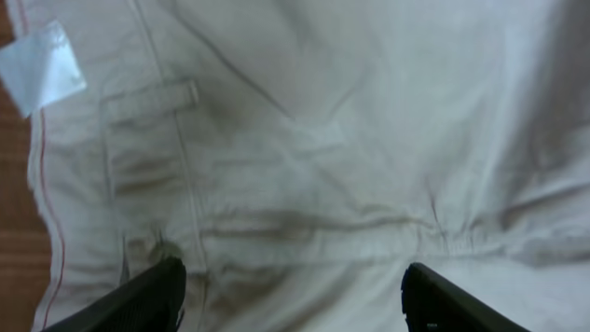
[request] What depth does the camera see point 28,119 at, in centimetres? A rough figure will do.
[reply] Maybe 17 cm.
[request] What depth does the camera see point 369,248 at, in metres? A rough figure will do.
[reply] Close to 0.21 m.
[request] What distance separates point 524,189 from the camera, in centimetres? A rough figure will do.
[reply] Looks like 23 cm.
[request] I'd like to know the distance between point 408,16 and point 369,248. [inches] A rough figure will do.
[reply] Looks like 6 in.
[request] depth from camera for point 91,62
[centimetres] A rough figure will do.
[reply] Somewhere near 17 cm.
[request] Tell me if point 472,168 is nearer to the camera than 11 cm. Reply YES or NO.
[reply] NO
